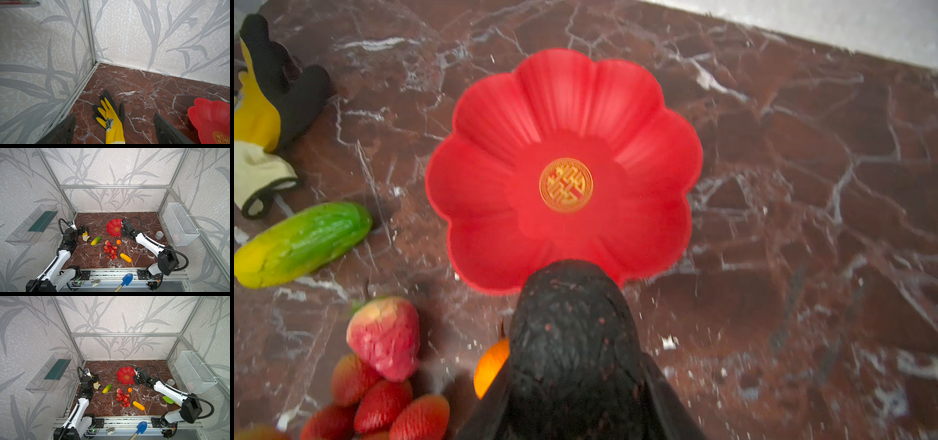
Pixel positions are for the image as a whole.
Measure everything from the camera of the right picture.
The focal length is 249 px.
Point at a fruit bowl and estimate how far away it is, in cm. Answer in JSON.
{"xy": [501, 153], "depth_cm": 28.0}
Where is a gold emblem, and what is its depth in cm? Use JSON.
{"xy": [566, 184], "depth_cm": 27.9}
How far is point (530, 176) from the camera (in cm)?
28.3
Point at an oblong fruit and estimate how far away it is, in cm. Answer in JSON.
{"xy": [306, 244], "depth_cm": 23.8}
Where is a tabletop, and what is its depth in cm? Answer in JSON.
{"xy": [805, 190], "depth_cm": 26.8}
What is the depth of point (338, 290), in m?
0.262
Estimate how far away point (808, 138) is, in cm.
28.4
